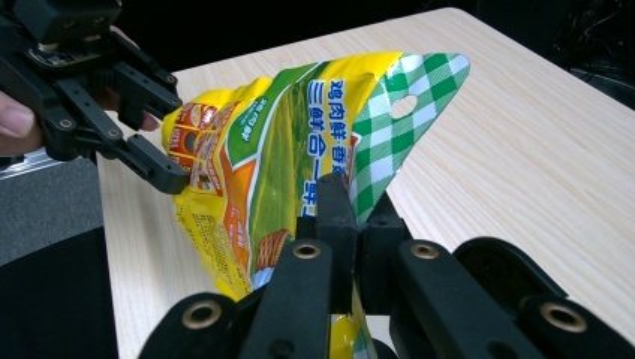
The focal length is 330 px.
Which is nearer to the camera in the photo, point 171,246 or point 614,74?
point 171,246

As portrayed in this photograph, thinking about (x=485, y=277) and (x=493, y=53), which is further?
(x=493, y=53)

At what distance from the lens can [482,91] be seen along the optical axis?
1.385 ft

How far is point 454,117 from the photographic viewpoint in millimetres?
389

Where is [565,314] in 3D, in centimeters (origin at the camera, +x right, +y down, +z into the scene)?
(4.2, 2.3, 5.5)

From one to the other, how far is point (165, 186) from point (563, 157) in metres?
0.393

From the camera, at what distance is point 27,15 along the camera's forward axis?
0.175 m

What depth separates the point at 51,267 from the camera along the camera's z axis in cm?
35.0

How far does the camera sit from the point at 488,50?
0.487 metres

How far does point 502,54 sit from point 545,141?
0.599 feet

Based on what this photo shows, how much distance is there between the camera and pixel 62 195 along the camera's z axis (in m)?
1.057

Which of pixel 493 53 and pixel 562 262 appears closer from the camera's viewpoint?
pixel 562 262

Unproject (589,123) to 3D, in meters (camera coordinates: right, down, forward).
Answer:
(0.327, -0.067, 0.388)

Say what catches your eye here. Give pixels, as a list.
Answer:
- green checked header (408, 112)

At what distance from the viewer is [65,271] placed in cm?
34.5

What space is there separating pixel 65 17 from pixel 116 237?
0.178 m

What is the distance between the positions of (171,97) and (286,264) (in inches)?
8.01

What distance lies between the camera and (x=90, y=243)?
37.3 cm
